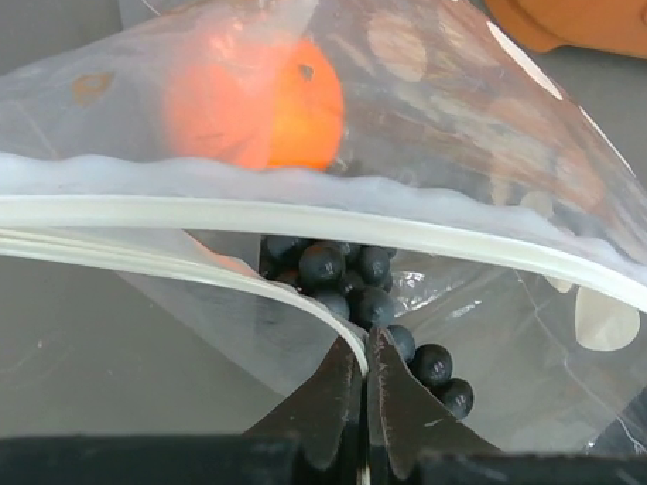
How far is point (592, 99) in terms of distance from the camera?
36.3 centimetres

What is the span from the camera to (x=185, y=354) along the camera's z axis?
0.834 ft

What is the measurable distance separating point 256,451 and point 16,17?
28.7 cm

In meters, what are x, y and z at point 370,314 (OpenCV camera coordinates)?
(0.019, 0.029, 0.219)

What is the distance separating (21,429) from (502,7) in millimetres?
339

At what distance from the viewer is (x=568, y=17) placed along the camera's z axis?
0.310 m

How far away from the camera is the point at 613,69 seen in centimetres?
37.5

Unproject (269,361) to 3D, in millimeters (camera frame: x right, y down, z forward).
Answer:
(-25, 56, 261)

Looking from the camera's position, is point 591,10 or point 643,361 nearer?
point 591,10

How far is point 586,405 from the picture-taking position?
0.315 m

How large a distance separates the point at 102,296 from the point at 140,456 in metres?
0.231

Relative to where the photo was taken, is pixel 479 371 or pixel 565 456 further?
pixel 479 371

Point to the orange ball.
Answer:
[257,101]

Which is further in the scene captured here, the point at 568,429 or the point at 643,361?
the point at 643,361

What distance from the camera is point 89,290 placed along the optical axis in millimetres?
247

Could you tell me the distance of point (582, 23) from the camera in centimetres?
31.0

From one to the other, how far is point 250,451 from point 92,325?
0.233 meters

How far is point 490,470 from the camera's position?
0.104 ft
